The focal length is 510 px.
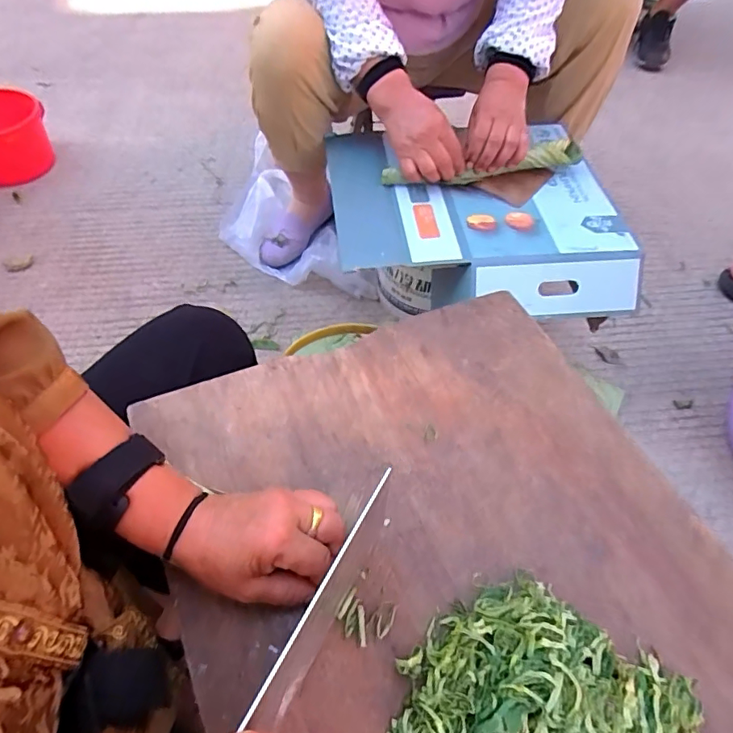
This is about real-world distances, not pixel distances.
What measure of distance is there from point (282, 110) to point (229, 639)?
0.805m

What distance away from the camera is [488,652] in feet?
1.070

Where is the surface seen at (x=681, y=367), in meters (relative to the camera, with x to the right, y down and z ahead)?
(0.592, 0.004, 0.995)

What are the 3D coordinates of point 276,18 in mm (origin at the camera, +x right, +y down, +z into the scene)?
(-144, -546, 827)

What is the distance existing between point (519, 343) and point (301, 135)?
0.596 meters

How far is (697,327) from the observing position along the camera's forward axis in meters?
1.060

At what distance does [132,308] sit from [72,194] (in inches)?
16.69

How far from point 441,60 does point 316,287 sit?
0.466 m

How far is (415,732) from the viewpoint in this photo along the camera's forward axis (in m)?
0.301

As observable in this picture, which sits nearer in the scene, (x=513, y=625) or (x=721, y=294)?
(x=513, y=625)

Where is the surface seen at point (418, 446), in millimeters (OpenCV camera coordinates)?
(43, 68, 425)

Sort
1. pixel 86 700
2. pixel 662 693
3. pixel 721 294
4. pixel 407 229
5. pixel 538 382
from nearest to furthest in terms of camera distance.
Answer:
pixel 86 700
pixel 662 693
pixel 538 382
pixel 407 229
pixel 721 294

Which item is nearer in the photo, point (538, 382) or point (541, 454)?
point (541, 454)

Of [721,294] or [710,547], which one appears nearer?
[710,547]

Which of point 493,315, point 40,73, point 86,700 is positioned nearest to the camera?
point 86,700

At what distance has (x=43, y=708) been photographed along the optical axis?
22.4 centimetres

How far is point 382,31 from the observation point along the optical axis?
766 millimetres

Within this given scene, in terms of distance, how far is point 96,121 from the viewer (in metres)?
1.384

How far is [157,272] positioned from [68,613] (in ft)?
3.083

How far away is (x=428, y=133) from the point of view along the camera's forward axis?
30.49 inches

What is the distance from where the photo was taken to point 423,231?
76.4 cm

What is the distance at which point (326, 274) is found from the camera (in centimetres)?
106.9

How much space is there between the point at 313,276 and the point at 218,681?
835 mm
